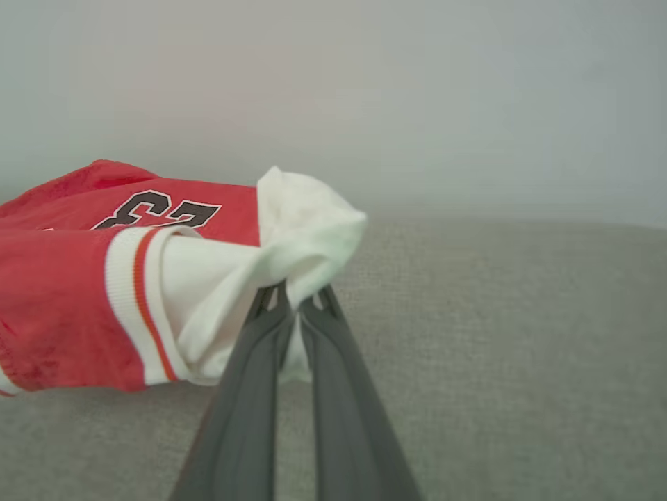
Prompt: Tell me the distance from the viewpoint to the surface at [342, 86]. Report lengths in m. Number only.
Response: 0.363

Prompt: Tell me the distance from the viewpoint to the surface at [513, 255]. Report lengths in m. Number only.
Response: 0.263

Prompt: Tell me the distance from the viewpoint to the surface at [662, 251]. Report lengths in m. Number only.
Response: 0.276

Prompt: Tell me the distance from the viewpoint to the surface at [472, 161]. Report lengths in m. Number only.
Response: 0.418

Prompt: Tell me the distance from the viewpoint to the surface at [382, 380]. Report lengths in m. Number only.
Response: 0.184

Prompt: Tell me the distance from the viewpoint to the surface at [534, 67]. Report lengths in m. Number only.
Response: 0.347

